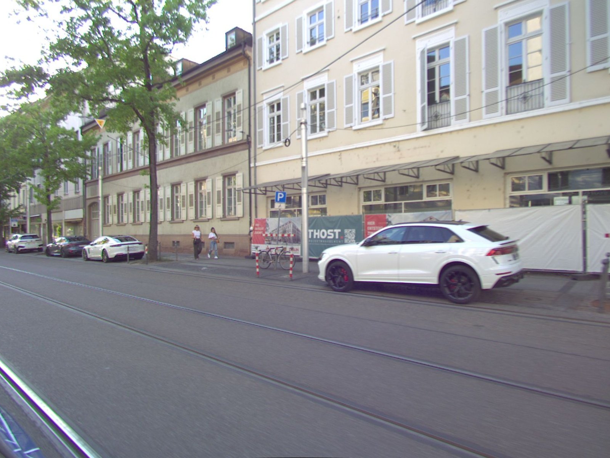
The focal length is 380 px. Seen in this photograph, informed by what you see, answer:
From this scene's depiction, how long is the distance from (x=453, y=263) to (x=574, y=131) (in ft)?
21.0

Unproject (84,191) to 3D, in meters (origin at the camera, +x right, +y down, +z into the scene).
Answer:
(-20.97, -3.52, 36.03)

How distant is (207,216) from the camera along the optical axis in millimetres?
22898

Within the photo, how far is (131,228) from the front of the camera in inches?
1172

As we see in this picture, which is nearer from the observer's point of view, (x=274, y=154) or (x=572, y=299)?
(x=572, y=299)

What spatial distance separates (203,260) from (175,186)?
798 centimetres

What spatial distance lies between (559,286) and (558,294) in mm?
1199

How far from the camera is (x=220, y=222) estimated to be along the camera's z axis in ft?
72.4

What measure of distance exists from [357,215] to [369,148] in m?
2.81

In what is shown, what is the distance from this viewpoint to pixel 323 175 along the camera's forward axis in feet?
55.7

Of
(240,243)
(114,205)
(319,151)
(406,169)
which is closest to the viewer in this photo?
(406,169)

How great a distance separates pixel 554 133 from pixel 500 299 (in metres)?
6.44

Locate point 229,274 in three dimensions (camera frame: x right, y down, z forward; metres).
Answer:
(-2.83, 1.63, 14.14)

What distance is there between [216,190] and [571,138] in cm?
1715

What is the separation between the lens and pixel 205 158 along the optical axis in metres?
23.1

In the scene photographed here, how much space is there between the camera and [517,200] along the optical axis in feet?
40.1

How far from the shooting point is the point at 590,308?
698 centimetres

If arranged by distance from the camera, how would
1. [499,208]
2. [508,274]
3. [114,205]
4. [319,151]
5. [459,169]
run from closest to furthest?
[508,274] → [499,208] → [459,169] → [319,151] → [114,205]

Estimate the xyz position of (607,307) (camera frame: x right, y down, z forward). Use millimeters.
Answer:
(5684, 1425, 7203)

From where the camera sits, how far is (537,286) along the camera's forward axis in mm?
9567

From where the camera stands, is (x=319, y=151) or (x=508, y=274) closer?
(x=508, y=274)

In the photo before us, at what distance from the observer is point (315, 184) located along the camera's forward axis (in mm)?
17268

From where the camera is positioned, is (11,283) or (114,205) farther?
(114,205)
